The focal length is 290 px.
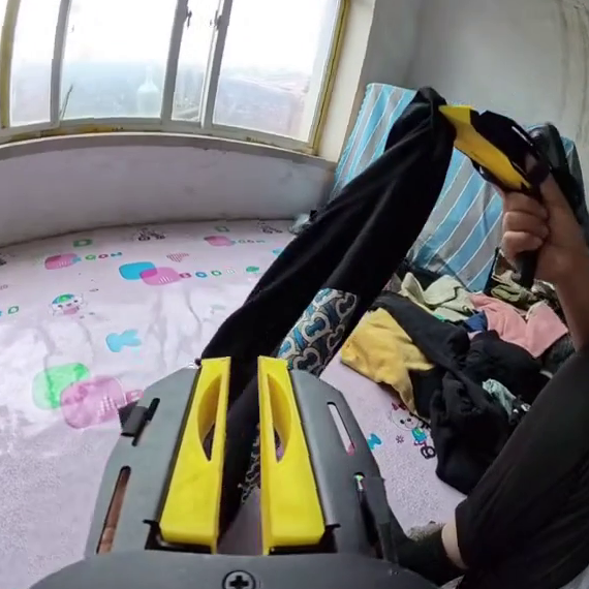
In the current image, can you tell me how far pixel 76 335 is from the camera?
608mm

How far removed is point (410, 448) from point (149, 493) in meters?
0.72

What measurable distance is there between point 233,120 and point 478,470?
1860mm

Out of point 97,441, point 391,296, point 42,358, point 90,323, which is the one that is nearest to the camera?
point 97,441

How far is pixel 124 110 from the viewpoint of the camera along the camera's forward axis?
3.673 feet

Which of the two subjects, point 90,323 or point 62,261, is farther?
point 62,261

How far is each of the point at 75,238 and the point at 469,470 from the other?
5.442 feet

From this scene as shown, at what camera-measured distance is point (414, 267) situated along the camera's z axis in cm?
155.9

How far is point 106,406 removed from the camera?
0.47 meters

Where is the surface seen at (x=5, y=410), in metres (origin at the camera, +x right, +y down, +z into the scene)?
(-0.582, 0.205, 0.359)

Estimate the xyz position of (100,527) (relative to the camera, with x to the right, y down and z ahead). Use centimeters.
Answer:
(-4.4, 5.3, 4.2)

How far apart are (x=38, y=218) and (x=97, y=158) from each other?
37.9 cm

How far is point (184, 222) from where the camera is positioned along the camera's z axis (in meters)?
1.51

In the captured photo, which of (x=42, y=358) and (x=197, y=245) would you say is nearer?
(x=42, y=358)

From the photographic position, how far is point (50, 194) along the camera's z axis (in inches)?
37.94

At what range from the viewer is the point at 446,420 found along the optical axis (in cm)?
64.8

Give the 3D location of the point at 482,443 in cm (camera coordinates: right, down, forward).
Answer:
(46.5, 31.2, 56.3)

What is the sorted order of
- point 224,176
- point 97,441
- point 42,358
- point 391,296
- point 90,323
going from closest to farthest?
point 97,441 < point 42,358 < point 90,323 < point 391,296 < point 224,176

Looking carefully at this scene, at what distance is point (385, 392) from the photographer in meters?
0.77

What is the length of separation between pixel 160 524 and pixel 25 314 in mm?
925

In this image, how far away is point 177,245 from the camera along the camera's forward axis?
1224mm

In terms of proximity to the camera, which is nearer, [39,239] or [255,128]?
[39,239]

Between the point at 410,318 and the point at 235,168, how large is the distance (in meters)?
1.18
